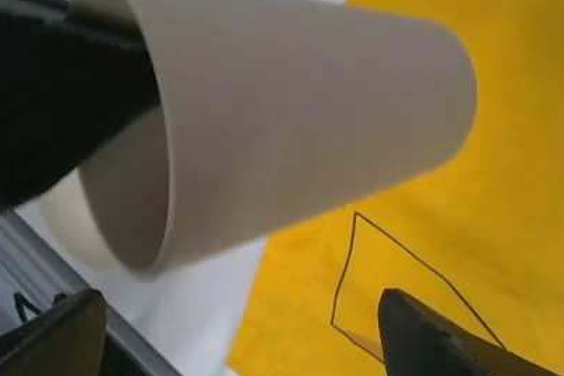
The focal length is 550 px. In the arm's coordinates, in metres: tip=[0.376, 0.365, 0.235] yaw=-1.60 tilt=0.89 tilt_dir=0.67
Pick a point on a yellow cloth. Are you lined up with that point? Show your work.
Yellow cloth: at (561, 223)
Going straight down, the gripper lands at: (478, 187)
Error right in the image ~ 0.044 m
Error up in the image ~ -0.014 m
Image right, in the arm's axes = (cos(yaw), sin(yaw)) = (cos(-1.60), sin(-1.60)) = (-0.029, -1.000)
Image up, in the arm's axes = (-sin(yaw), cos(yaw)) = (1.000, -0.029)
Move = error right * image right + error up * image up = 0.044 * (-0.029, -1.000) + (-0.014) * (1.000, -0.029) = (-0.015, -0.044) m
Target = tip + move = (0.376, 0.365) + (-0.015, -0.044) = (0.361, 0.321) m
Distance to move = sqrt((-0.015)**2 + (-0.044)**2) = 0.046 m
Lined up (within 0.02 m)? 0.046 >= 0.02, so no
